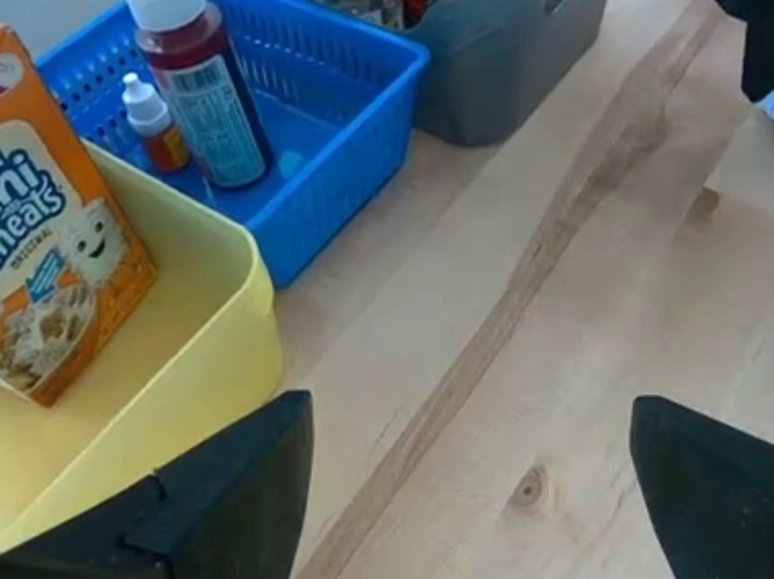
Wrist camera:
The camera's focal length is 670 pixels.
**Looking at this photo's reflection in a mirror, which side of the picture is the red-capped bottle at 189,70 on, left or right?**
Right.

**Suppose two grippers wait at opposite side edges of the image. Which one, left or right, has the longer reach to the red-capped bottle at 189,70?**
Right.

